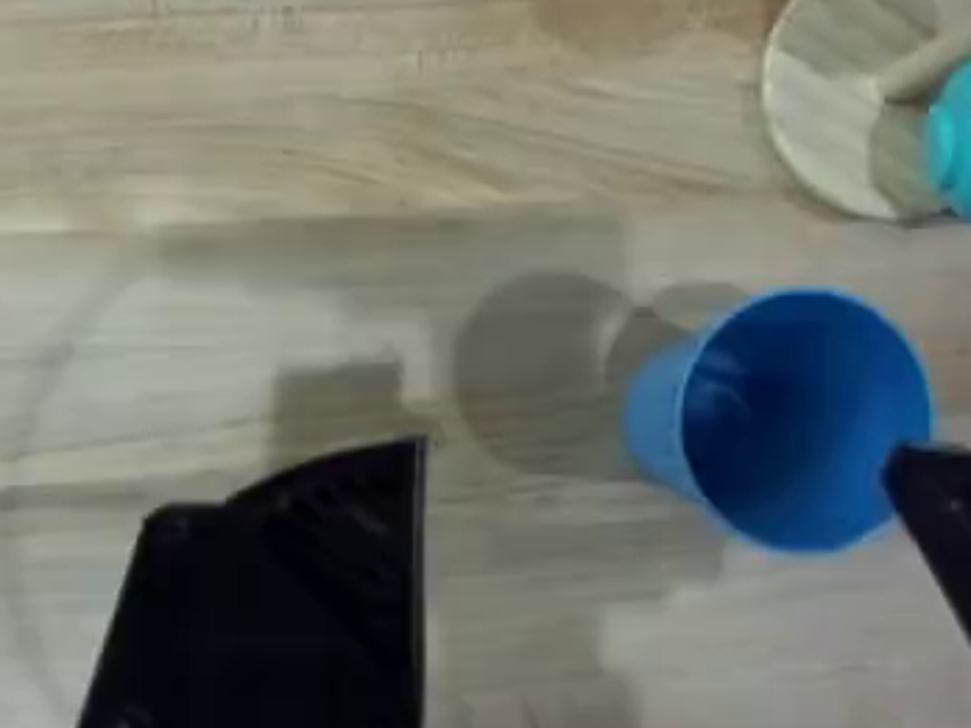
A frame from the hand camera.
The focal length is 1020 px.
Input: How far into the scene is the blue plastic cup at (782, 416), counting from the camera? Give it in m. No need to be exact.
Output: roughly 0.36 metres
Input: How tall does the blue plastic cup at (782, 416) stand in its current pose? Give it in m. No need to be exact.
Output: roughly 0.10 metres
